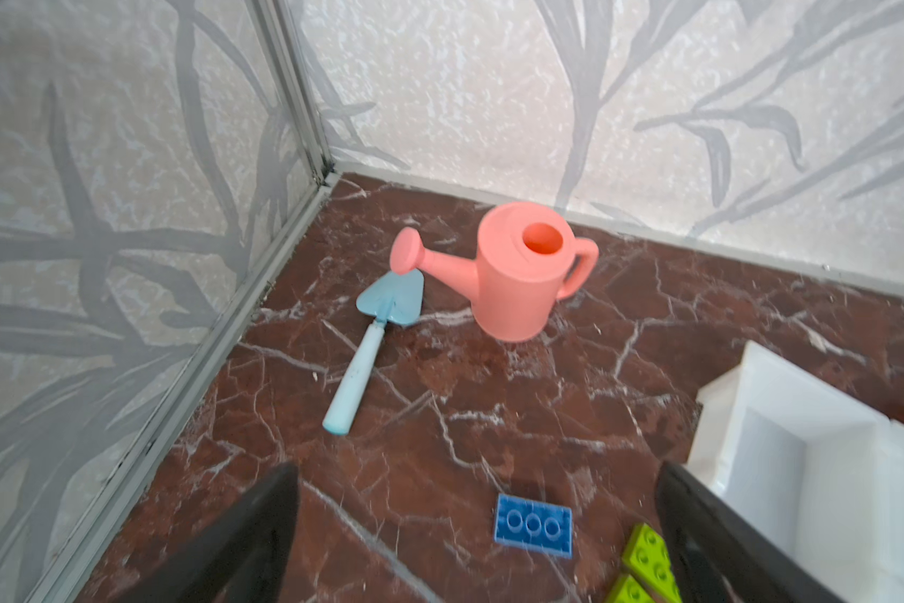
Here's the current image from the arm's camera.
fingertips to the trowel at (390, 304):
32.5 centimeters.
